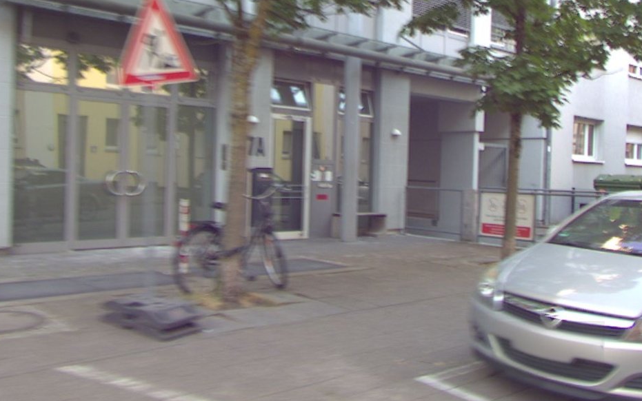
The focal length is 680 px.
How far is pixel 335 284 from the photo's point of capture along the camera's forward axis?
7989 mm

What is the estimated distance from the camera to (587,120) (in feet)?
69.9

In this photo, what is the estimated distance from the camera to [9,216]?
9523mm

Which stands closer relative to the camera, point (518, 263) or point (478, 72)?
point (518, 263)

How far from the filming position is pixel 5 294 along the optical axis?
21.7ft

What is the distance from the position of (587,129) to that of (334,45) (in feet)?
40.9

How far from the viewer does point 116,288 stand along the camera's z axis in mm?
7115

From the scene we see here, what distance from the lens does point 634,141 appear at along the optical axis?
79.3ft

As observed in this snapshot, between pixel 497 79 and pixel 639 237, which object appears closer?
pixel 639 237

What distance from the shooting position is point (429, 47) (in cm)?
1360

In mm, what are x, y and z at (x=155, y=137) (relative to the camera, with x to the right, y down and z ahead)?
(-2729, -1001, 11108)

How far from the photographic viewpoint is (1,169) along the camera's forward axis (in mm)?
9281

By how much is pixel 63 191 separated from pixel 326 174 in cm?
525

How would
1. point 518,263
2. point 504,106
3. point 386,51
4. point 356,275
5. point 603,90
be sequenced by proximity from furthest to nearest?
point 603,90, point 386,51, point 504,106, point 356,275, point 518,263

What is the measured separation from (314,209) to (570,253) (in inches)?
332

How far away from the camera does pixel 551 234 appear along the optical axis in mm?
5813

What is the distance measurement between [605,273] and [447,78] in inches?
471

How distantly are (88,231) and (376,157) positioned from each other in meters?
6.37

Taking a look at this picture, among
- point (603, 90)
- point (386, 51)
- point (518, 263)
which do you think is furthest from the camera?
point (603, 90)

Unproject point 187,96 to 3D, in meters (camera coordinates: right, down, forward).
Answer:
(-2.26, -1.70, 11.44)

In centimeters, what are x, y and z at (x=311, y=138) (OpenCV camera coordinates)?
(-24, -139, 1610)

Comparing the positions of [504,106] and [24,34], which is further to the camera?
[504,106]

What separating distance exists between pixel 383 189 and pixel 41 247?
719 centimetres
